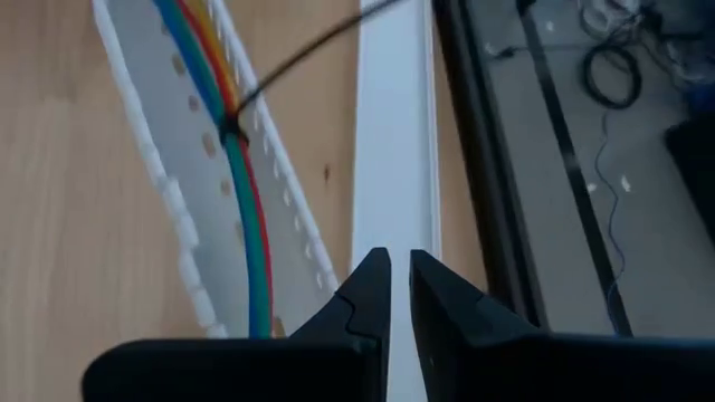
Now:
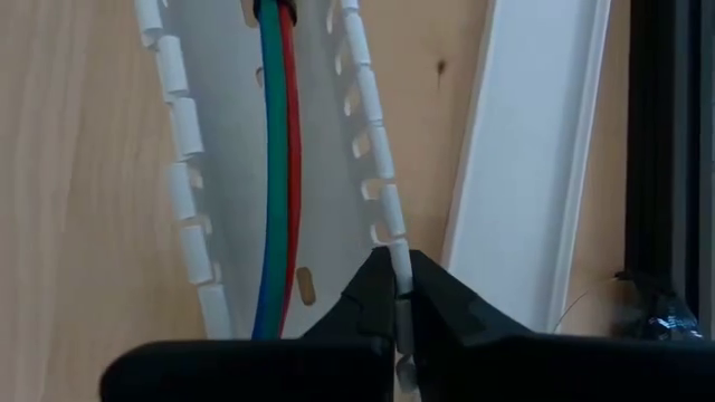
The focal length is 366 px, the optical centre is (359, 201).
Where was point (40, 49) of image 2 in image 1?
[37, 205]
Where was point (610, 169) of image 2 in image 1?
[470, 224]
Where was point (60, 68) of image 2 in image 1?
[52, 216]
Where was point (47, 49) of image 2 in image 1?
[42, 205]
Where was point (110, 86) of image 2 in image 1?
[89, 223]
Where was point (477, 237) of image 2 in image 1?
hidden
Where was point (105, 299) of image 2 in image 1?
hidden
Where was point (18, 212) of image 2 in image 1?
[17, 329]
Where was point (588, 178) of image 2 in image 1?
[455, 233]
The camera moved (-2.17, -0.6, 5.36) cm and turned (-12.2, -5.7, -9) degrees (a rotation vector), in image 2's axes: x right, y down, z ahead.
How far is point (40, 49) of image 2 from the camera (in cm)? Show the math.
Same point in image 1: (37, 205)
Lens distortion: small
Without the rotation = (37, 205) rotated by (12.2, 5.7, 9) degrees = (96, 83)
Disparity in x = 96 - 40 = 56 px
Pixels from centre = 96 - 359 = -263 px
Depth = (focal length × move right - pixels from centre × move ahead) / disparity = (366 × (-2.17) - (-263) × 5.36) / 56 = (-794.22 - (-1409.68)) / 56 = 615.46 / 56 = 11.0 cm
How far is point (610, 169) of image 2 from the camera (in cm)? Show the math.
Same point in image 1: (470, 224)
Lens distortion: small
Without the rotation = (470, 224) rotated by (12.2, 5.7, 9) degrees = (513, 166)
Disparity in x = 513 - 610 = -97 px
Pixels from centre = 513 - 359 = 154 px
Depth = (focal length × move right - pixels from centre × move ahead) / disparity = (366 × (-2.17) - 154 × 5.36) / (-97) = (-794.22 - 825.44) / (-97) = -1619.66 / (-97) = 16.7 cm
